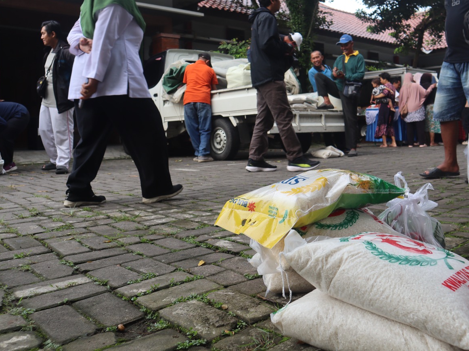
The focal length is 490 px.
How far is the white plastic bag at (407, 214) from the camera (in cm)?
207.4
